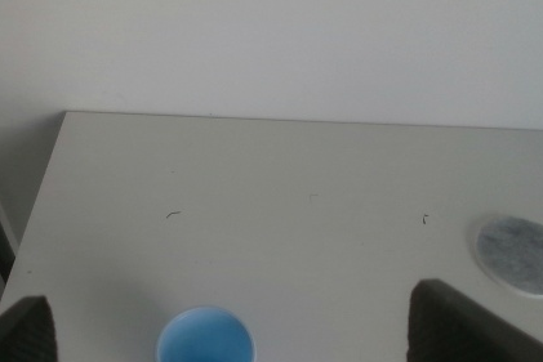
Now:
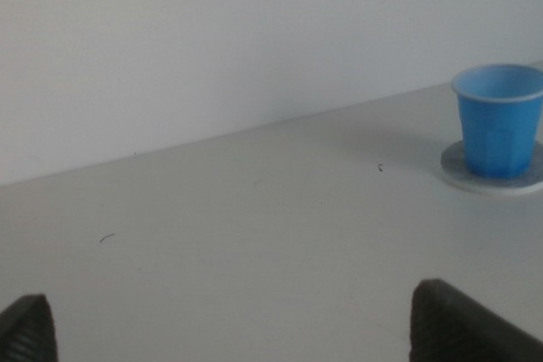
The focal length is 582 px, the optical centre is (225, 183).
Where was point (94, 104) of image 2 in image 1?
[185, 68]
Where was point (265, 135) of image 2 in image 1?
[332, 133]
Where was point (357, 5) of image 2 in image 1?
[463, 43]
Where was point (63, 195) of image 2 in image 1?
[140, 144]
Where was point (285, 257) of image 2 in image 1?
[318, 295]
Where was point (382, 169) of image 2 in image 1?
[425, 220]
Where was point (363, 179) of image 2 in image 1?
[405, 227]
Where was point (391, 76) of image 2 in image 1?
[469, 107]
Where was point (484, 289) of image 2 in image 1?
out of view
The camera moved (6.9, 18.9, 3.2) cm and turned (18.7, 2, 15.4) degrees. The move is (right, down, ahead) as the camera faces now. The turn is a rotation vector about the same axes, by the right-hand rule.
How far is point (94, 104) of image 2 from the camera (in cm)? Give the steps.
Match in image 1: (185, 68)
Lens distortion: small
With the camera's turn undone = (185, 68) rotated by (-18.7, -2, -15.4) degrees = (161, 275)
Parallax in y = 275 - 104 = 171 px
Pixels from centre = 275 - 183 = 92 px
Depth = (focal length * move down - pixels from centre * move ahead) / parallax = (582 * 18.9 - 92 * 3.2) / 171 = (10999.8 - 294.4) / 171 = 10705.4 / 171 = 62.6 cm
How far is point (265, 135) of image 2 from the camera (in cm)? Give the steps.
Match in image 1: (332, 133)
Lens distortion: small
With the camera's turn undone = (332, 133) rotated by (-18.7, -2, -15.4) degrees = (321, 298)
Parallax in y = 298 - 135 = 163 px
Pixels from centre = 298 - 183 = 115 px
Depth = (focal length * move down - pixels from centre * move ahead) / parallax = (582 * 18.9 - 115 * 3.2) / 163 = (10999.8 - 368) / 163 = 10631.8 / 163 = 65.2 cm
